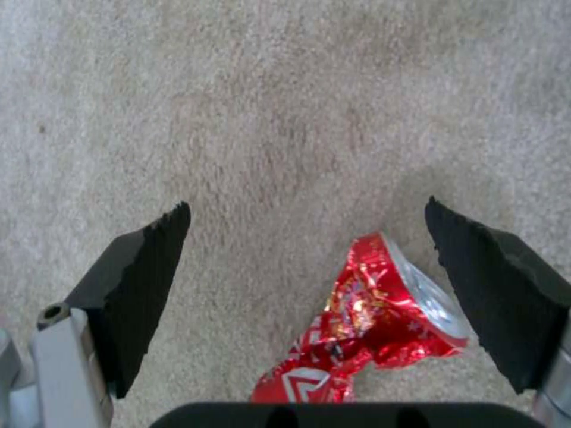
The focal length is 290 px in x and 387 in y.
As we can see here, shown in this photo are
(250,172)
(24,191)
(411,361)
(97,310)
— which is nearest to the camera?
(97,310)

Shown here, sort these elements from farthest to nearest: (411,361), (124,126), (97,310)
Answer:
1. (124,126)
2. (411,361)
3. (97,310)

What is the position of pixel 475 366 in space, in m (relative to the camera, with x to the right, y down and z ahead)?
(0.105, 0.064, 0.159)

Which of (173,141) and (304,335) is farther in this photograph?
(173,141)

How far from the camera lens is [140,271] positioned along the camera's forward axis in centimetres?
8.7

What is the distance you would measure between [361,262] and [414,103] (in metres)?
0.081

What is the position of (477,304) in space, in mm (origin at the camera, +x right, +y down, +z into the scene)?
(62, 22, 94)

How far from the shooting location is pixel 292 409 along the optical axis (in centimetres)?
4.8

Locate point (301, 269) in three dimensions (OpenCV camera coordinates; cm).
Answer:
(1.1, 2.8, 19.7)

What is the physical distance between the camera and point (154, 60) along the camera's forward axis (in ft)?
0.817

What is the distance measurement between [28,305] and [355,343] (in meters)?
0.359

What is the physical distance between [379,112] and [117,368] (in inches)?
6.47

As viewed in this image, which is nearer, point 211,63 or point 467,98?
point 467,98

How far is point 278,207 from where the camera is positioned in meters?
0.204

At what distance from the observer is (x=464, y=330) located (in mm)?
136

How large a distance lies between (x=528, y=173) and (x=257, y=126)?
163 millimetres

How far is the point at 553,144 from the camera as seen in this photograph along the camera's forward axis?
146 millimetres

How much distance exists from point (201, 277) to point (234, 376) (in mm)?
62

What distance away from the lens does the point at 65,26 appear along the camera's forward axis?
293 millimetres

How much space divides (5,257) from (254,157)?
0.332 meters

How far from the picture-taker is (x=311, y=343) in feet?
0.558

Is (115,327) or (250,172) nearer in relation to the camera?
(115,327)

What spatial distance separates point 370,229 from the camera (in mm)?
181
